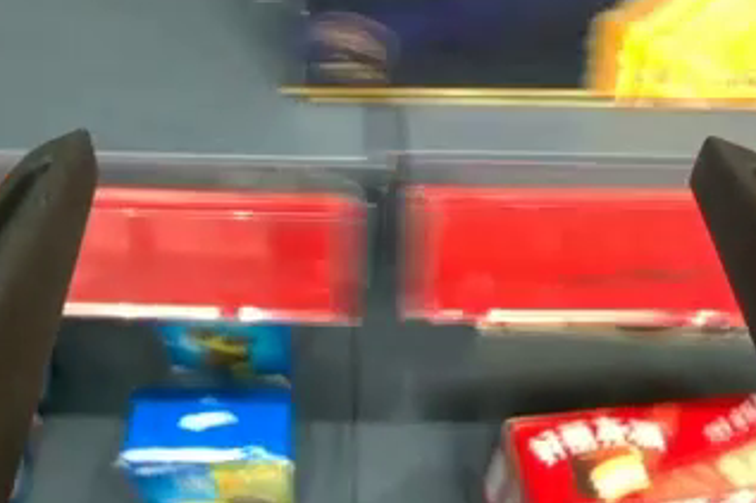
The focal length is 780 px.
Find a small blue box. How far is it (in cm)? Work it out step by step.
Location: (208, 456)
Opposite edges: (120, 456), (292, 456)
Size in the image = 292 - 120 = 172 px
Actual size ≈ 9.8 cm
Distance from the camera = focal length × actual size / size in the image = 780 × 9.8 / 172 = 44.4 cm
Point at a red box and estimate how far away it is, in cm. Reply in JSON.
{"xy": [616, 480], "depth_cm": 44.7}
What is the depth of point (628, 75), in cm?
22.3
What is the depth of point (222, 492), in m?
0.480
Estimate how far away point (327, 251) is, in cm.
22.3
